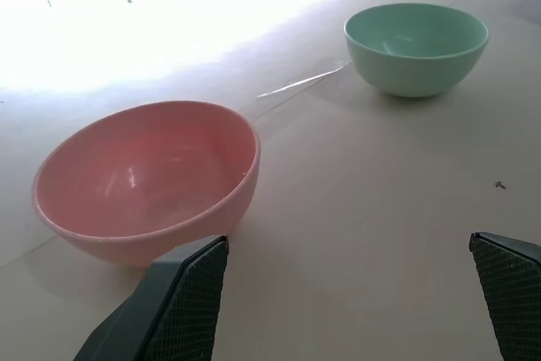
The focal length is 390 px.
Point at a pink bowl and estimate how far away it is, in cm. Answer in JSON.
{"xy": [155, 177], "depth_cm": 29.6}
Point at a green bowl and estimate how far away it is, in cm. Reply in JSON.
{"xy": [423, 39], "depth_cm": 41.3}
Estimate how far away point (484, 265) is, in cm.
9.7
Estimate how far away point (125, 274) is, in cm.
24.9
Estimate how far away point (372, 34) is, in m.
0.408
